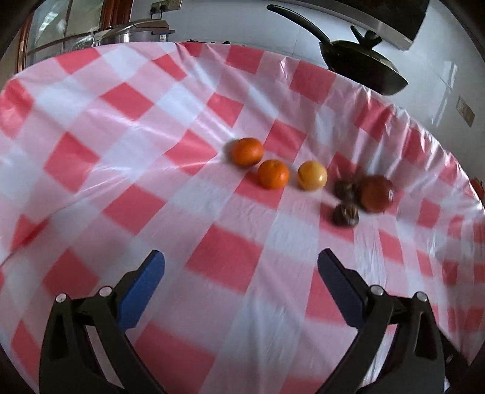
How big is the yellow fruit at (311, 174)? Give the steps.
True size ≈ 4.3 cm
Edges: (309, 160), (315, 190)
Size in pixels = sqrt((315 - 309)^2 + (190 - 160)^2) = 31 px
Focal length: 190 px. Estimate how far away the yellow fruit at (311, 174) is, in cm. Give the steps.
Depth = focal length * true size / size in pixels = 190 * 4.3 / 31 = 26.4 cm
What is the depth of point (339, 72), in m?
0.389
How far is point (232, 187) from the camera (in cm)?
23.8
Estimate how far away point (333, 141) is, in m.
0.263
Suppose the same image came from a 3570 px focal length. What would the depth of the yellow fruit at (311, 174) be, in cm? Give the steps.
Depth = focal length * true size / size in pixels = 3570 * 4.3 / 31 = 495.2 cm
